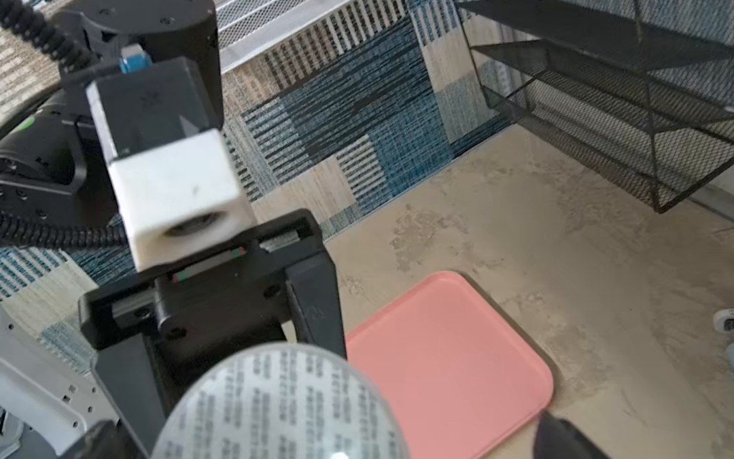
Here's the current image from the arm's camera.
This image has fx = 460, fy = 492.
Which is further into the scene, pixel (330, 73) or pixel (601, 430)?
Pixel (330, 73)

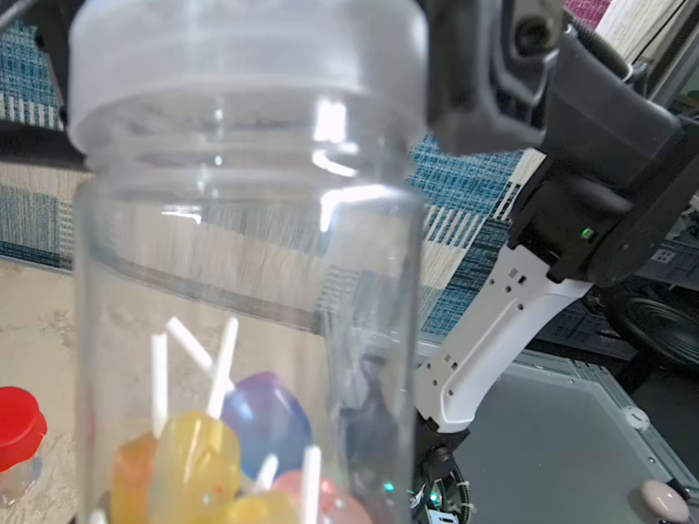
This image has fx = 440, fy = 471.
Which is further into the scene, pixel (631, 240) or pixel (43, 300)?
Pixel (43, 300)

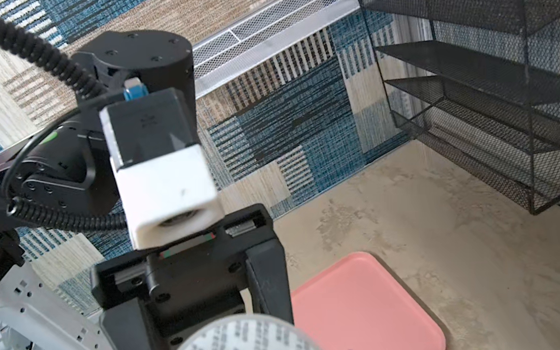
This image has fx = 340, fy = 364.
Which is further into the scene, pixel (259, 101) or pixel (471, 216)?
Pixel (259, 101)

